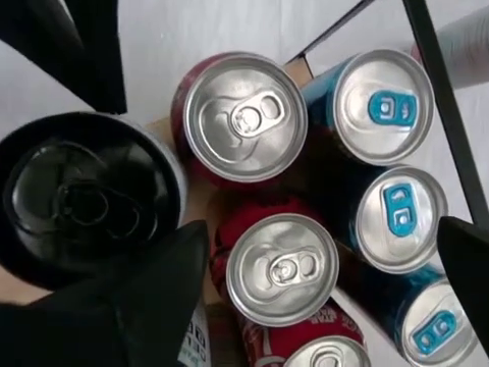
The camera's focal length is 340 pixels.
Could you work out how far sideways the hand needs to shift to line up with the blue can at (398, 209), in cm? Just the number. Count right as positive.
4.0
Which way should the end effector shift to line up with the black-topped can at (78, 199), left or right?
left
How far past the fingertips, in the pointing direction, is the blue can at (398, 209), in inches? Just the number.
1.8
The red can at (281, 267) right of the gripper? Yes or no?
No.
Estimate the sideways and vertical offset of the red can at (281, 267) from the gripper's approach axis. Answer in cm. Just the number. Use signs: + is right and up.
[-1.5, -3.6]
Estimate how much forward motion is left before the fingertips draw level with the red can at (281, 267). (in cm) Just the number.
3.5
